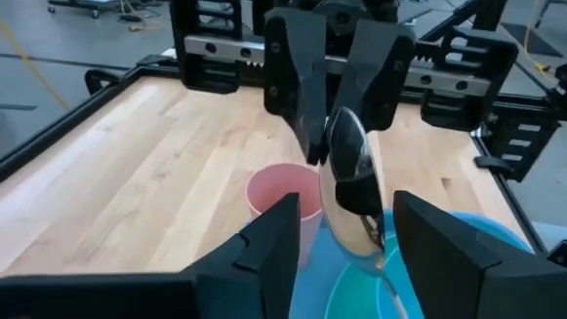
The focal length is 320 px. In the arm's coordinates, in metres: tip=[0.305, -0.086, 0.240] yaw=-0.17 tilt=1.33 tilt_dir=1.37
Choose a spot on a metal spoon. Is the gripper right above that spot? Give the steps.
Metal spoon: pixel (348, 166)
Where the gripper would land: (344, 202)
Gap right in the image ≈ -0.001 m
Gap up in the image ≈ -0.002 m
Image right, in the arm's axes = (cos(yaw), sin(yaw)) = (cos(-0.17), sin(-0.17)) = (0.986, -0.169)
Image up, in the arm's axes = (-sin(yaw), cos(yaw)) = (0.169, 0.986)
Move = gap right × image right + gap up × image up = -0.001 × (0.986, -0.169) + (-0.002) × (0.169, 0.986) = (-0.001, -0.002) m
New position = tip + move = (0.305, -0.086) + (-0.001, -0.002) = (0.304, -0.088) m
Distance to move = √((-0.001)² + (-0.002)²) = 0.002 m
Lined up (within 0.02 m)? 0.002 < 0.02, so yes
